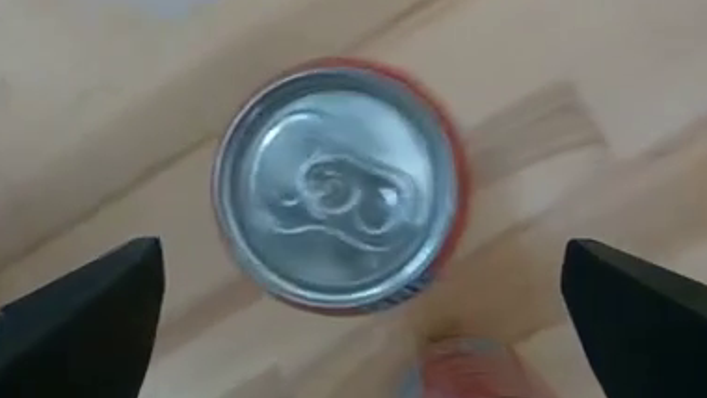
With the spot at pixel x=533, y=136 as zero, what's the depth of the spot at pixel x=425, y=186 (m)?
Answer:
about -0.118 m
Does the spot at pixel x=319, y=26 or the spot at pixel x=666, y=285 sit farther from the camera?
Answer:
the spot at pixel x=319, y=26
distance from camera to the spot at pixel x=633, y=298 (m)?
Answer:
about 0.091 m
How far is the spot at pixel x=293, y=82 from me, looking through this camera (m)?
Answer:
about 0.138 m
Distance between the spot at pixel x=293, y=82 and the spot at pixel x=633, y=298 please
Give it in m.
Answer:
about 0.083 m
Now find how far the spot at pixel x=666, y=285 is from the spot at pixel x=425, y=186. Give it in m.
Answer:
about 0.058 m
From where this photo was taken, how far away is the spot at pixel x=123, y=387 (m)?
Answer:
about 0.089 m
